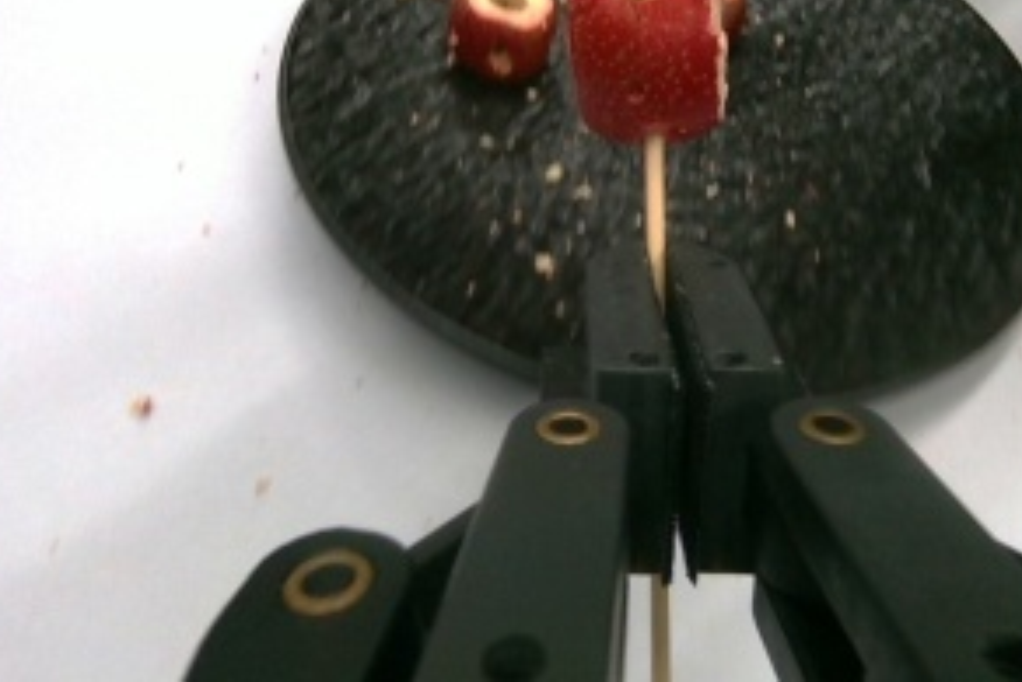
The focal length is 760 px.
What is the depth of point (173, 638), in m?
0.134
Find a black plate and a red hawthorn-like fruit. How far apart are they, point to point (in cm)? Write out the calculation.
Black plate: at (869, 183), depth ≈ 20.4 cm
Red hawthorn-like fruit: at (645, 40), depth ≈ 8.9 cm
Difference across the image ≈ 7.1 cm
Depth difference = 20.4 − 8.9 = 11.5 cm
Straight-line distance = √(difference across the image² + depth difference²) = √(7.1² + 11.5²) = 13.5 cm
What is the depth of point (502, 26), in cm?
20.0
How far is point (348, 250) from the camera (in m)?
0.160
